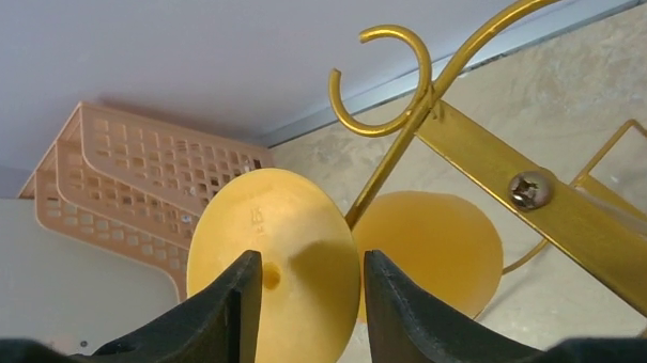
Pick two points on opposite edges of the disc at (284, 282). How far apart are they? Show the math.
Physical size ≈ 6.8 cm
Edges: (221, 190), (337, 359)
Size in the image = √((337 - 221)² + (359 - 190)²) = 205 px
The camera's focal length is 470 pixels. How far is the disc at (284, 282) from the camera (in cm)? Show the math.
Depth = focal length × physical size / size in the image = 470 × 6.8 / 205 = 15.6 cm
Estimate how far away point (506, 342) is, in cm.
7.7
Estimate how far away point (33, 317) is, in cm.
59.8
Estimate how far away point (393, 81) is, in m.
0.56
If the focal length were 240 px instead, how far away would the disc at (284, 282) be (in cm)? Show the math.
Depth = focal length × physical size / size in the image = 240 × 6.8 / 205 = 8.0 cm
